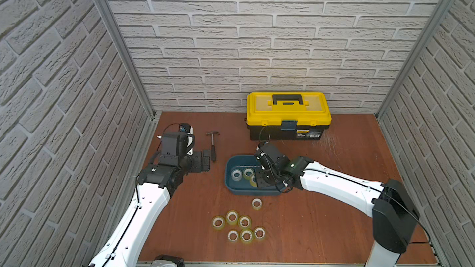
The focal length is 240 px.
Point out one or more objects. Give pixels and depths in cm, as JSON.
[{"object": "yellow tape roll seven", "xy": [232, 235], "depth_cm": 84.8}, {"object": "yellow tape roll two", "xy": [217, 222], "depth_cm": 87.5}, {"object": "yellow tape roll three", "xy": [232, 216], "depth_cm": 88.9}, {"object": "yellow black toolbox", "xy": [270, 115], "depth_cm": 100.5}, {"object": "grey claw hammer", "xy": [211, 133], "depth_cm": 112.9}]
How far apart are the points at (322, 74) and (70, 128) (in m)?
0.98
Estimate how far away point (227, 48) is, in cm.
100.0
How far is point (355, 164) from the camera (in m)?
1.05
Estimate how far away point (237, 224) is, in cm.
87.4
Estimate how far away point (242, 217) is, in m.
0.88
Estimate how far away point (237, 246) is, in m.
0.83
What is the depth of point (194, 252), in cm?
82.2
